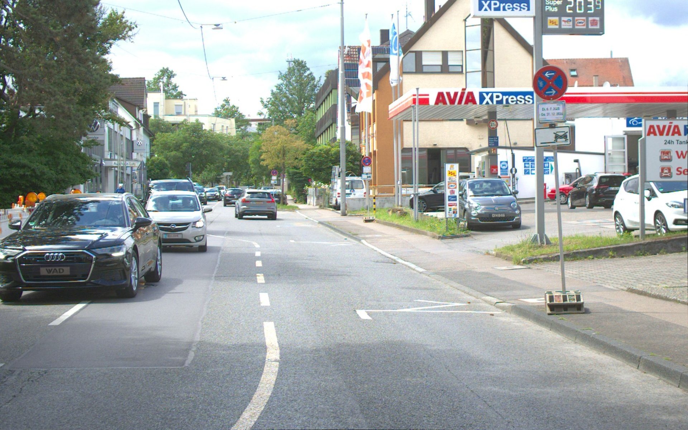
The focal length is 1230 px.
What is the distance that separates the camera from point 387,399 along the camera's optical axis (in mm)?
9001

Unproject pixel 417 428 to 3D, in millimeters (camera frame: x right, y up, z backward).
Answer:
(490, -1388, -7882)

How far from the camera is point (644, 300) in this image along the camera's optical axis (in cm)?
1609

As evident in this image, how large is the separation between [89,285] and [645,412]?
957 centimetres

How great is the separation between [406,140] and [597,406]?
54.0m

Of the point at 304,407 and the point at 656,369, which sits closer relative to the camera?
the point at 304,407

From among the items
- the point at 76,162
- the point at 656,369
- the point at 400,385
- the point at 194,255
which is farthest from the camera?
the point at 76,162

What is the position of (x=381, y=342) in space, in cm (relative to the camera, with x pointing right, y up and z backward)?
(39, -130, -1224)

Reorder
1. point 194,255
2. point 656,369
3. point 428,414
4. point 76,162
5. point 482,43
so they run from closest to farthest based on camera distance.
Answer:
point 428,414
point 656,369
point 194,255
point 76,162
point 482,43

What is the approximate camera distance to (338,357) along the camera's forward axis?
1118 centimetres

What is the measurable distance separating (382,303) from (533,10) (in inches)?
430

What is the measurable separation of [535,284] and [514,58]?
56758 mm

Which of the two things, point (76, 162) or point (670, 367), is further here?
point (76, 162)

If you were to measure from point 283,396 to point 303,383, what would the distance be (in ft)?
2.02

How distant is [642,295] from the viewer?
1688cm

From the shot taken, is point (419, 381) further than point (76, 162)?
No

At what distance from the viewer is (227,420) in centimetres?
808

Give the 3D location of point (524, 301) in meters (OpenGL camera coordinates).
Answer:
(2.46, -1.22, -16.60)

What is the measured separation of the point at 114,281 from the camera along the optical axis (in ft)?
54.5

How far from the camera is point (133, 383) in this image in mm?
9478

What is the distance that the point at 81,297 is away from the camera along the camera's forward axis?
1686 cm

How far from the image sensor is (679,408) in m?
8.82

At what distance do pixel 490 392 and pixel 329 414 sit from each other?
1702mm
